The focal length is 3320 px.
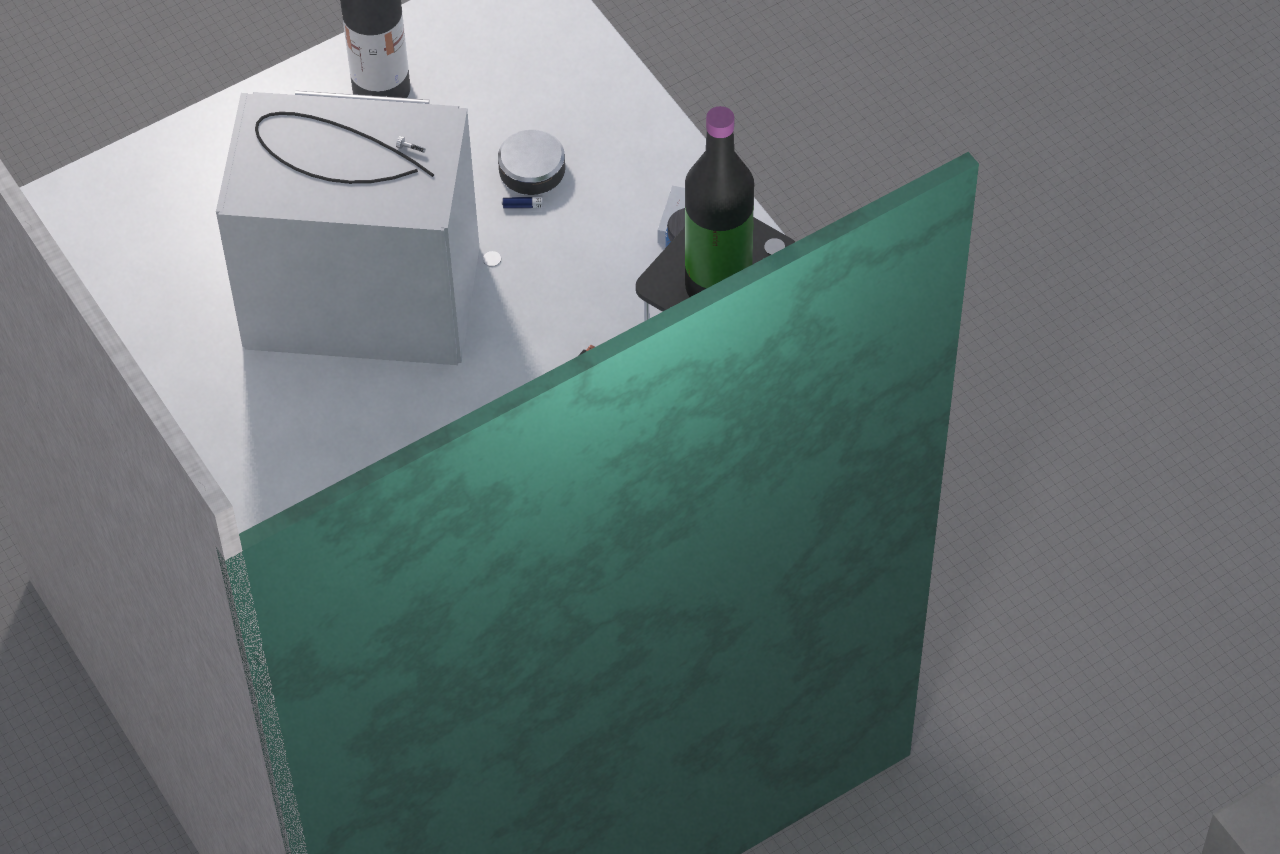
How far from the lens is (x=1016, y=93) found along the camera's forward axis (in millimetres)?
5403

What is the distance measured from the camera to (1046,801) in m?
4.691

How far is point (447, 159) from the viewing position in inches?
153.56

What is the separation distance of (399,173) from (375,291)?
15.6cm

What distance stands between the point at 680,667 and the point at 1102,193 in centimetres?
152.4

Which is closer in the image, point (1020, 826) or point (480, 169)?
point (480, 169)

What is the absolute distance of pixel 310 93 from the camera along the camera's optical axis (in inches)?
158.02

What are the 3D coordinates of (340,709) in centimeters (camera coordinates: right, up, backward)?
(-33.4, -31.5, -369.5)

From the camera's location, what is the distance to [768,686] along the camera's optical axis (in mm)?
4291

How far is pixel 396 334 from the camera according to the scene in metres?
4.029

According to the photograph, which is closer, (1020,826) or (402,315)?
(402,315)

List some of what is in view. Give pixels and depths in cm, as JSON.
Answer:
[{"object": "bottle", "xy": [718, 208], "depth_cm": 360.3}, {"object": "can", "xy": [531, 162], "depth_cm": 420.0}]

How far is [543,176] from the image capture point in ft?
13.743

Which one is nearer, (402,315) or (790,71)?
(402,315)

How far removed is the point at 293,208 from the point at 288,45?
1669 mm

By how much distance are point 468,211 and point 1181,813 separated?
1.420m

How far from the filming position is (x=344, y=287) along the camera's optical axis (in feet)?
12.984

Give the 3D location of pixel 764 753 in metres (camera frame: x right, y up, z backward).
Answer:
(0.167, -0.437, -4.441)
